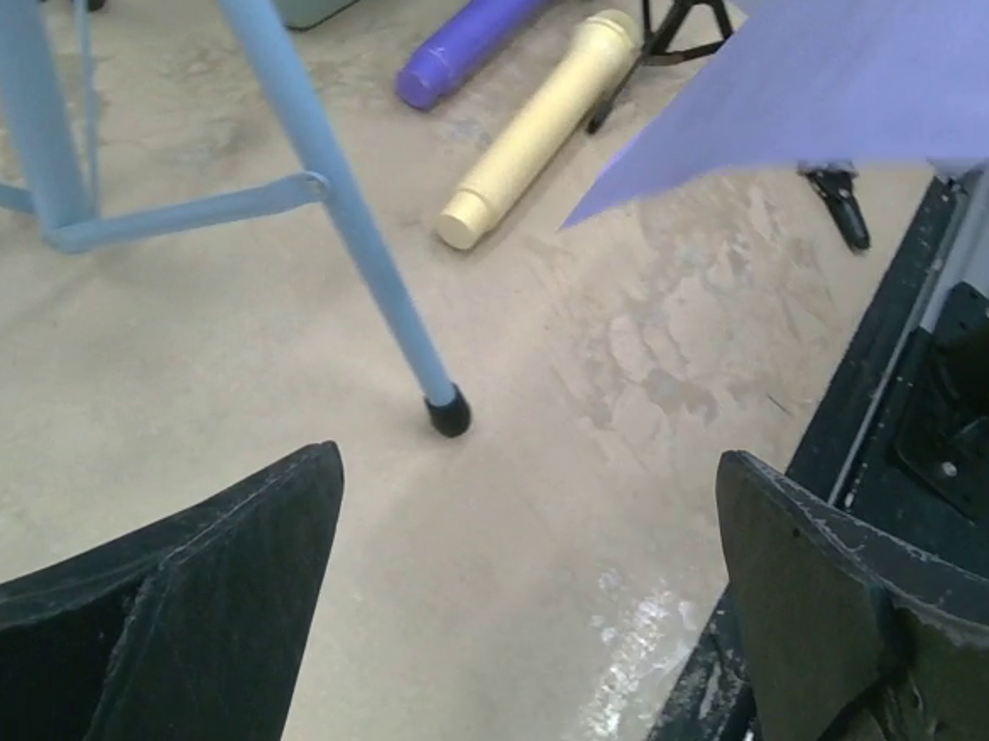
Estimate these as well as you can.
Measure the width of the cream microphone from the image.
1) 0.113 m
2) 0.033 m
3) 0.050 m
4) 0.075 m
2)
